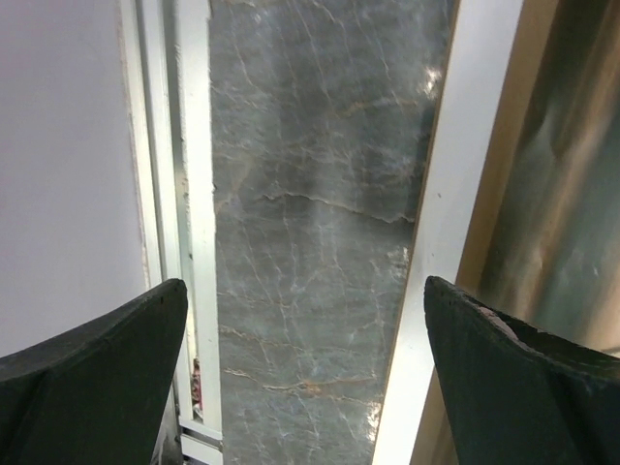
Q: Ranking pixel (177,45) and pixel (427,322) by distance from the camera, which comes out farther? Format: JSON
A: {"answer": "pixel (177,45)"}
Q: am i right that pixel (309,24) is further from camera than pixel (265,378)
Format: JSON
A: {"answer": false}
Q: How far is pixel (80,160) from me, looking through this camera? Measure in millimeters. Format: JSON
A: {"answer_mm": 220}
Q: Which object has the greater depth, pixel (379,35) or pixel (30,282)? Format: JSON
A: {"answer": "pixel (30,282)"}
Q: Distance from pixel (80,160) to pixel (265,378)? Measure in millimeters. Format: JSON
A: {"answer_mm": 150}
